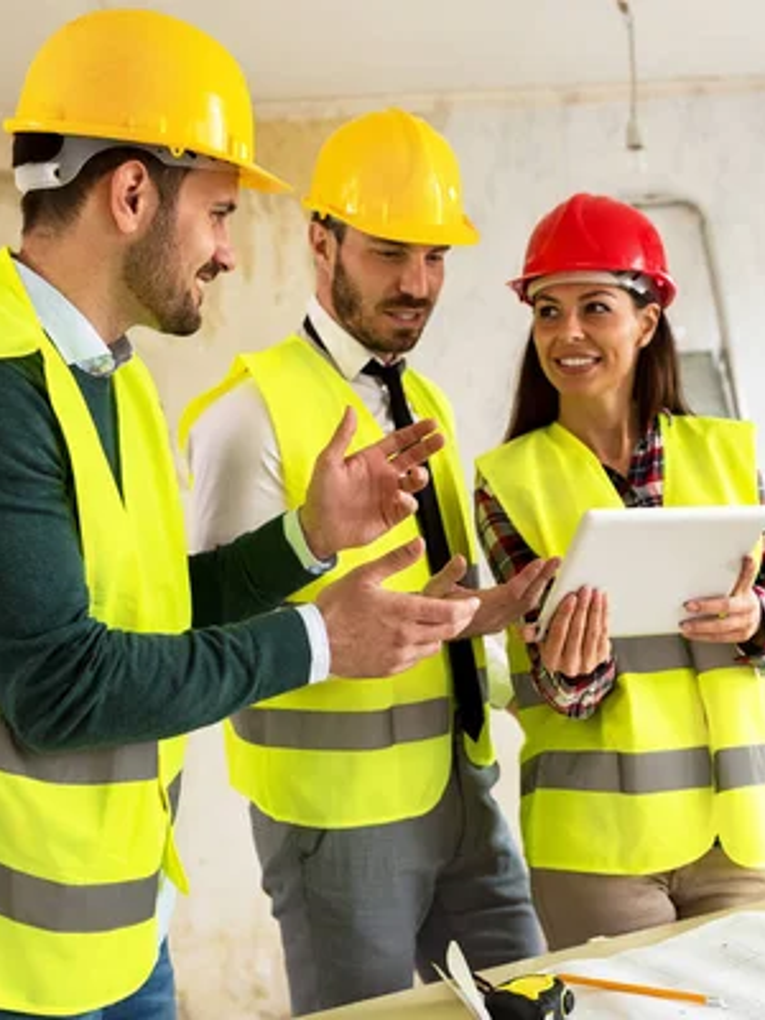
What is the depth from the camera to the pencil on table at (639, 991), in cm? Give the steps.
Edges: (558, 977), (720, 1001)
Physical size parallel to the image plane ≈ 17.4 cm
Apparent size = √((720 − 558)² + (1001 − 977)²) = 164 px
Focal length ≈ 1230 px
Depth = focal length × physical size ÷ apparent size = 1230 × 17.4 ÷ 164 = 130.5 cm
